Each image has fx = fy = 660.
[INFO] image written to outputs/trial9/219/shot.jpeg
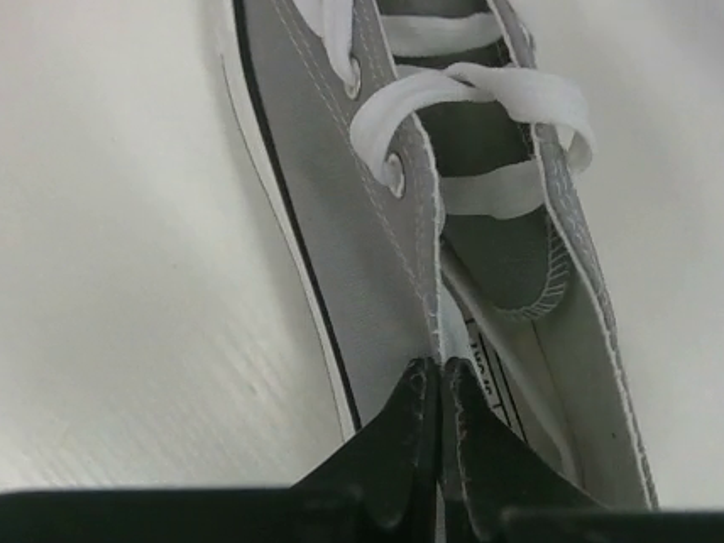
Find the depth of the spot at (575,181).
The camera is 220 mm from the spot at (575,181).
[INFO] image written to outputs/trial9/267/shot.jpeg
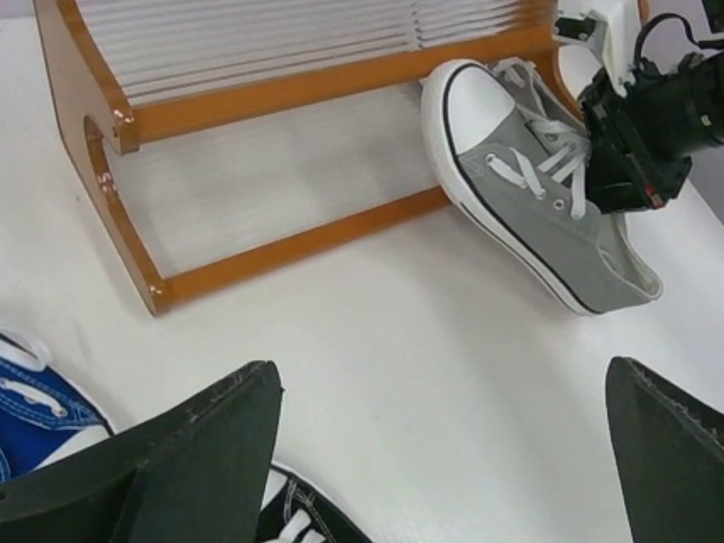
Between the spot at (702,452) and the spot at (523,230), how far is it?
Best guess: 420 mm.
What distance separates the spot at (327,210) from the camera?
Its depth is about 601 mm.
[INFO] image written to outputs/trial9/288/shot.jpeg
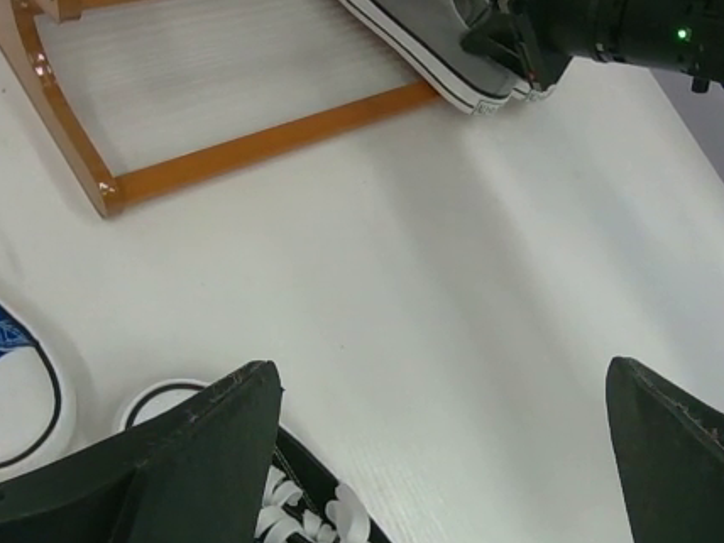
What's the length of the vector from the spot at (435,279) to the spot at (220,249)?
164 mm
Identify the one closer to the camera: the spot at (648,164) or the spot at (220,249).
The spot at (220,249) is nearer the lens.
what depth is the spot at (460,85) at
It's 550 mm away.
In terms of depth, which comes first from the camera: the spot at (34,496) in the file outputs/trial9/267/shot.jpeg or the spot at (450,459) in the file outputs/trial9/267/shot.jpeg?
The spot at (34,496) in the file outputs/trial9/267/shot.jpeg is nearer.
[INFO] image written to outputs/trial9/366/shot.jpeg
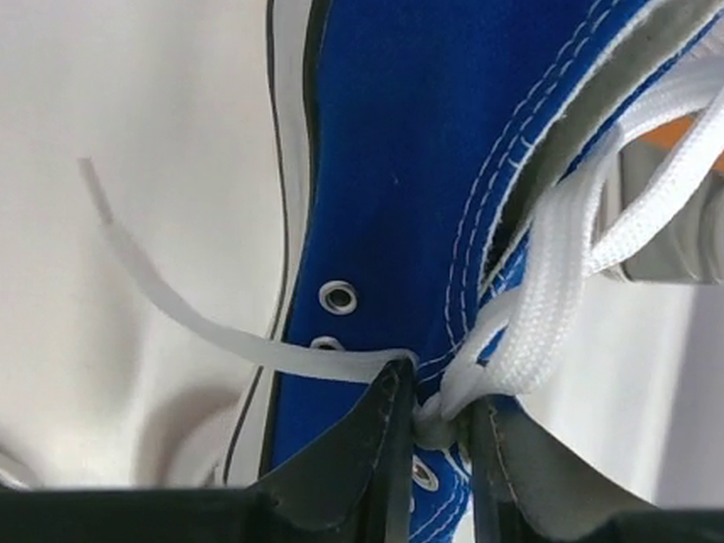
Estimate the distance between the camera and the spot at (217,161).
Somewhere near 340 mm.
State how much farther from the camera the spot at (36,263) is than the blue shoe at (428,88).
164 mm.
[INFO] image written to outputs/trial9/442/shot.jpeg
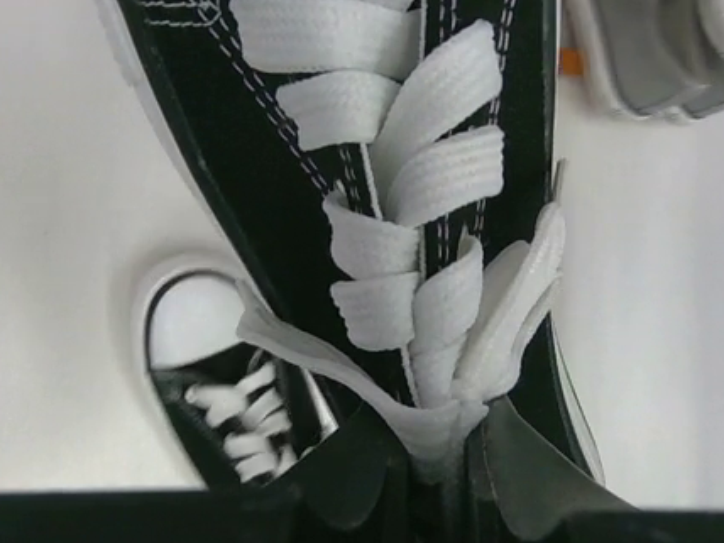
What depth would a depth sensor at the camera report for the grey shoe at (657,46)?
It's 465 mm away.
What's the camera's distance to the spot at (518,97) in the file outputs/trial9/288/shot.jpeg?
The spot at (518,97) in the file outputs/trial9/288/shot.jpeg sits about 597 mm away.
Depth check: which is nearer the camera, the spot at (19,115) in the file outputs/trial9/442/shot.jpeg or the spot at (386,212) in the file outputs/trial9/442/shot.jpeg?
Closer: the spot at (386,212) in the file outputs/trial9/442/shot.jpeg
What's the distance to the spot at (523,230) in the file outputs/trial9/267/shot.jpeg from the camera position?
Its depth is about 495 mm.
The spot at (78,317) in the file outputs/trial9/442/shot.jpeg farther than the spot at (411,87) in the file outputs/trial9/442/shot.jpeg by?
Estimated 293 mm.
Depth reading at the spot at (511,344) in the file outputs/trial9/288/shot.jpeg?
517 mm from the camera.
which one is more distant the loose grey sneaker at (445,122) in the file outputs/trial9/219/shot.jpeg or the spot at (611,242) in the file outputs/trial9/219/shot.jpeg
The spot at (611,242) in the file outputs/trial9/219/shot.jpeg.
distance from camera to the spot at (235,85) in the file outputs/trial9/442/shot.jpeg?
The camera is 101 mm from the spot at (235,85) in the file outputs/trial9/442/shot.jpeg.
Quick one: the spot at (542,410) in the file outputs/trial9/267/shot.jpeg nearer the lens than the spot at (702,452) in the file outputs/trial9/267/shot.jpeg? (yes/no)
no
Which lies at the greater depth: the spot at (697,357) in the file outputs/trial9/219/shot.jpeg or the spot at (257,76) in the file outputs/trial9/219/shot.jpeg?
The spot at (697,357) in the file outputs/trial9/219/shot.jpeg sits farther back.
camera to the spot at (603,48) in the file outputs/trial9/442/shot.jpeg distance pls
Close to 493 mm.
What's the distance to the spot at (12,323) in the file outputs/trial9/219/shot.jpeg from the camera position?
Roughly 215 mm.
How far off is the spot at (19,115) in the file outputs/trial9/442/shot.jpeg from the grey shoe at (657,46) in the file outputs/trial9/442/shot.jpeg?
roughly 417 mm
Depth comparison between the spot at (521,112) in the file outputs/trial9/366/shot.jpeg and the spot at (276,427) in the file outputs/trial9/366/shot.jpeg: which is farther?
I think the spot at (276,427) in the file outputs/trial9/366/shot.jpeg.
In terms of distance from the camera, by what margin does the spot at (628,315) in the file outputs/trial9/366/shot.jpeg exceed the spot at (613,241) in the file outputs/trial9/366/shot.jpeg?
I'd say 527 mm.
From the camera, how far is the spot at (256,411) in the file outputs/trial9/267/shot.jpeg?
Around 132 mm.
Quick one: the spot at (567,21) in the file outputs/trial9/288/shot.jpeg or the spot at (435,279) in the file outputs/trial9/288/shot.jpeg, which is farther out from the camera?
That's the spot at (435,279) in the file outputs/trial9/288/shot.jpeg.
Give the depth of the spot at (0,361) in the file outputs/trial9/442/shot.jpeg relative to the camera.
The camera is 374 mm from the spot at (0,361) in the file outputs/trial9/442/shot.jpeg.
